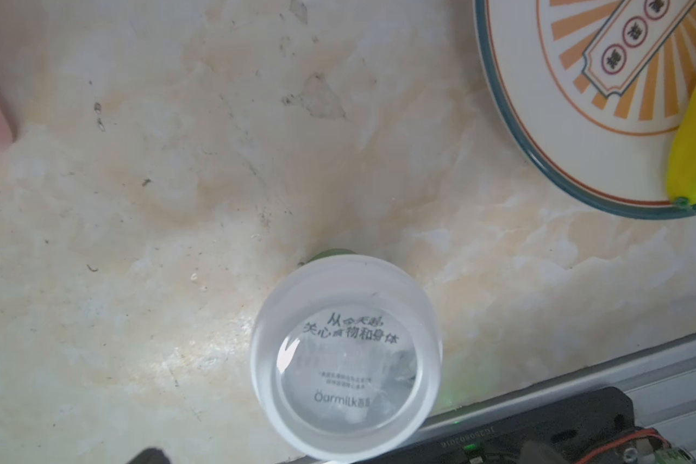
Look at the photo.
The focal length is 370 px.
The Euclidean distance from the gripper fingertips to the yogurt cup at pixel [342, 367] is 3.1cm.
